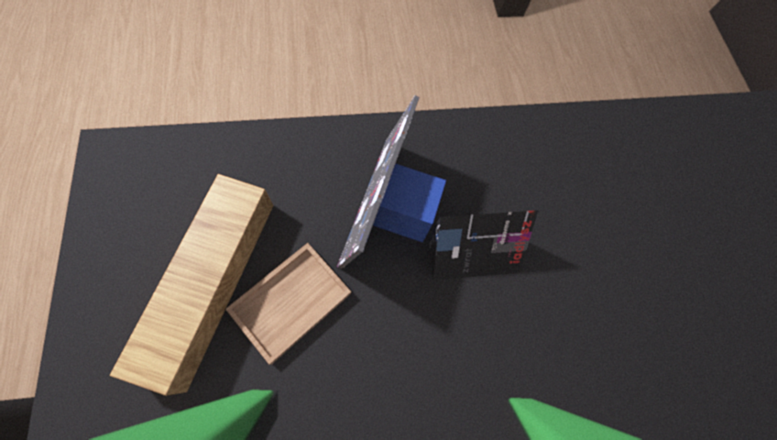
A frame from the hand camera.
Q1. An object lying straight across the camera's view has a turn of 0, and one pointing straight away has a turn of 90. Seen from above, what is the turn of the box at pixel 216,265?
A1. About 72°.

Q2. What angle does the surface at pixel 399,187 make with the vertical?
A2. About 90°.

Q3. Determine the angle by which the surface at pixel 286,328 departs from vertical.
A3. About 90°.

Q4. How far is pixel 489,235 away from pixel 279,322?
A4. About 0.236 meters.

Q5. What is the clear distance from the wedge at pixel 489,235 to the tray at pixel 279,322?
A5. About 0.092 meters.

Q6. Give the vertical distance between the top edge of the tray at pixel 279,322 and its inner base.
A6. About 0.008 meters.

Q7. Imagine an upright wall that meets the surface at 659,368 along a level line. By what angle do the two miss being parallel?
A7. About 90°.

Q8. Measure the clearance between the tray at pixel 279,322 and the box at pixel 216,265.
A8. About 0.005 meters.

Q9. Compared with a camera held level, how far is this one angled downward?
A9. About 69°.

